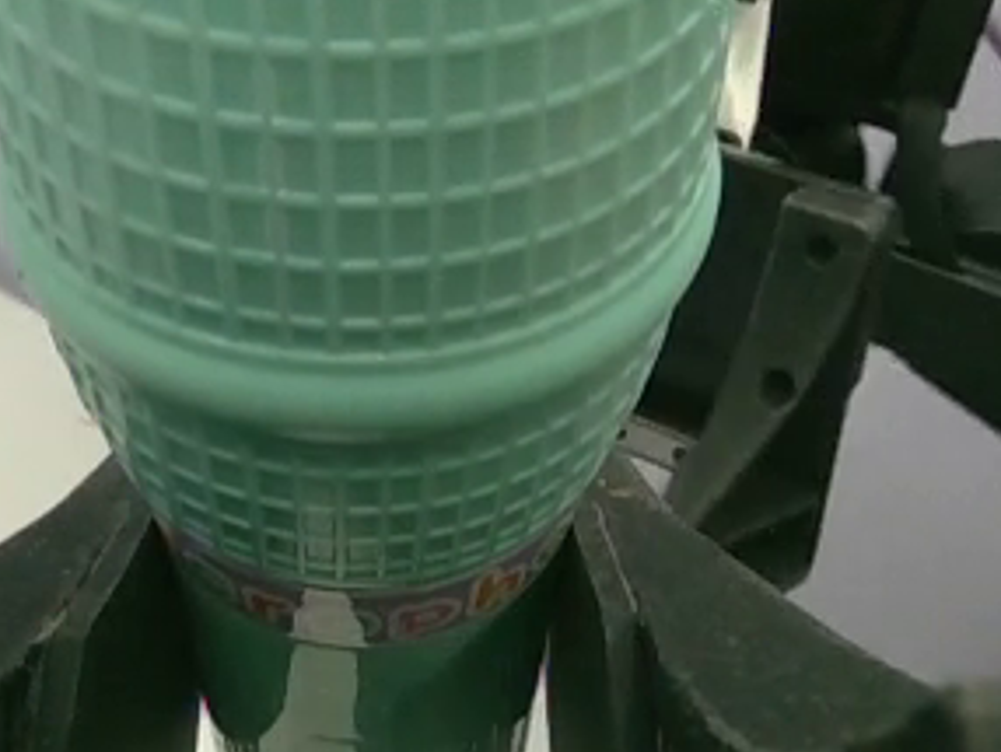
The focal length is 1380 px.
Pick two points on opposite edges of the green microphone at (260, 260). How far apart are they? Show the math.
Actual span ~ 4.2 cm
Edges: (19, 260), (698, 260)
Span in the image = 698 - 19 = 679 px
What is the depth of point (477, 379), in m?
0.08
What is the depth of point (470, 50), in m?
0.06
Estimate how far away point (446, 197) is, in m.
0.07
